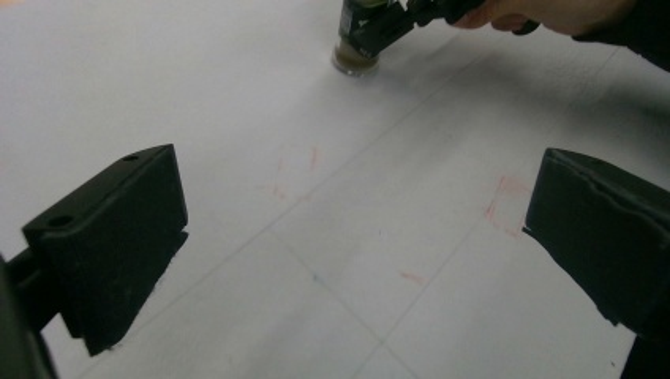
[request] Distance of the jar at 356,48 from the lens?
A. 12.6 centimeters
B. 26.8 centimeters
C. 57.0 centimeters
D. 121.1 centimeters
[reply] B. 26.8 centimeters
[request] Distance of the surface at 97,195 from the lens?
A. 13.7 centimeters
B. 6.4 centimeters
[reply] B. 6.4 centimeters
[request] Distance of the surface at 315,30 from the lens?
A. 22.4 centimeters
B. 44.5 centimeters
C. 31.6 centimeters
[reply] C. 31.6 centimeters
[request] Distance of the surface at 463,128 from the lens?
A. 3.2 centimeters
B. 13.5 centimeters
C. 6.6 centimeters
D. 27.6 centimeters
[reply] D. 27.6 centimeters
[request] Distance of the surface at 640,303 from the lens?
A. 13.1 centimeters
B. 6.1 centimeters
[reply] B. 6.1 centimeters
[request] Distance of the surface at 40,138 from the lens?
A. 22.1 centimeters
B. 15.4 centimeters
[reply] A. 22.1 centimeters
